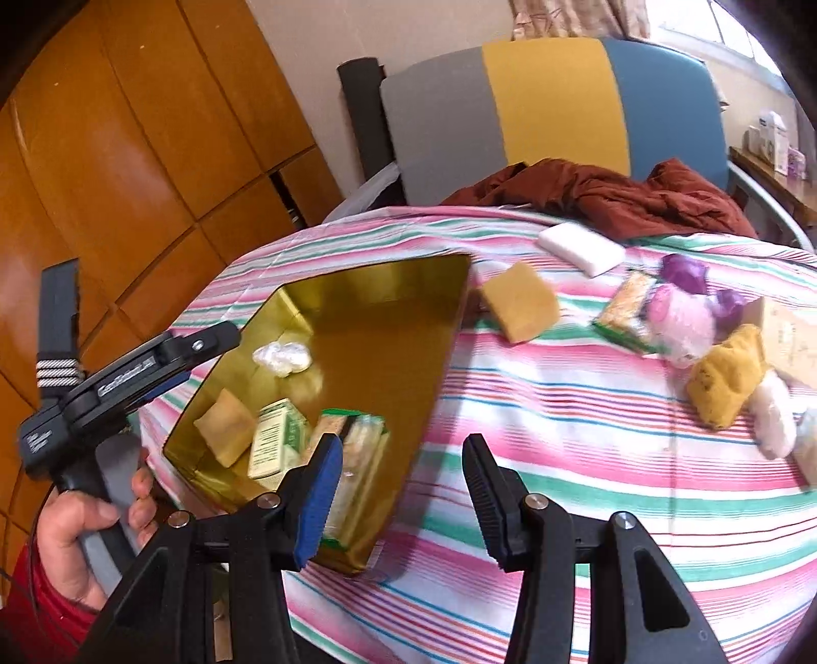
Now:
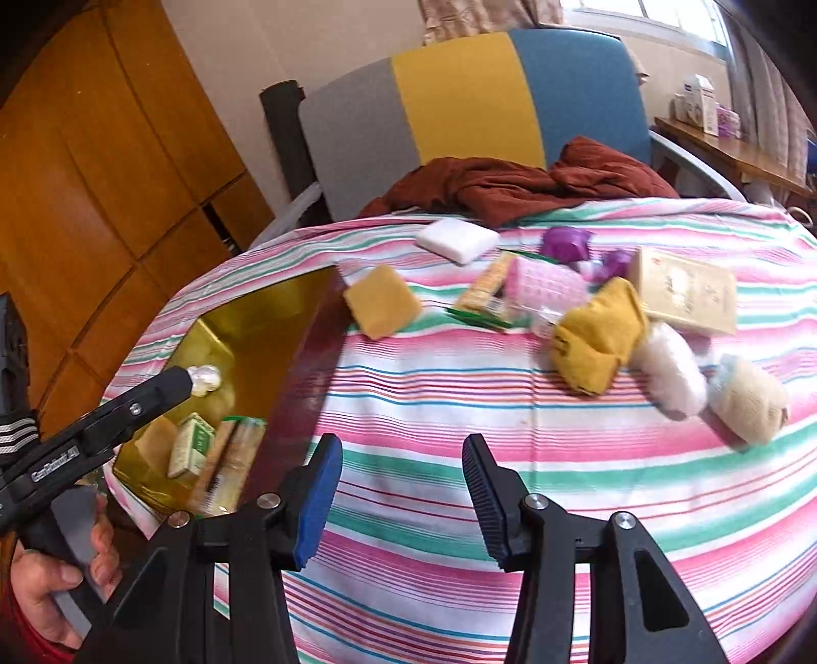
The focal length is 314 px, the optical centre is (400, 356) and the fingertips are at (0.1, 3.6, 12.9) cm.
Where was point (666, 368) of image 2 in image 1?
[771, 411]
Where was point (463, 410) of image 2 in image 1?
[612, 431]
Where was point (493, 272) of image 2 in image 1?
[629, 291]
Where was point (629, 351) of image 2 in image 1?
[750, 392]
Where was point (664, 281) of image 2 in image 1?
[777, 332]
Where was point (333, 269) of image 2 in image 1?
[466, 257]
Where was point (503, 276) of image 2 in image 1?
[643, 298]
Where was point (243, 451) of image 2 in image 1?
[358, 455]
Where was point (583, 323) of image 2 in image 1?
[727, 362]
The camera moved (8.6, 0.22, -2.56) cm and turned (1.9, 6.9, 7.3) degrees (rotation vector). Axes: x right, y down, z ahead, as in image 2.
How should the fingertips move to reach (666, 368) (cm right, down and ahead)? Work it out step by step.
Same point in image 1: (771, 411)
Lens distortion: too large to triangulate
Depth by eye ≈ 15.4 cm
Right of the camera ≈ 17.8 cm
Down from the camera ≈ 0.8 cm
Offset = (right, down, depth) - fingertips = (17.8, 0.8, 15.4) - (0.1, 3.6, 12.9) = (17.7, -2.8, 2.5) cm
Would the fingertips close on that exact spot? no
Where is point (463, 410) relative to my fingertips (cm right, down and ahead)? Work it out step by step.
Same point in image 1: (612, 431)
Lens distortion: too large to triangulate
Depth by eye ≈ 21.5 cm
Right of the camera = (x - centre x) * depth / focal length = (463 - 400) * 21.5 / 314 = 4.3 cm
Down from the camera = (y - centre y) * depth / focal length = (410 - 356) * 21.5 / 314 = 3.7 cm
Offset = (right, down, depth) - fingertips = (4.3, 3.7, 21.5) - (0.1, 3.6, 12.9) = (4.2, 0.1, 8.6) cm
Would the fingertips close on that exact spot? no
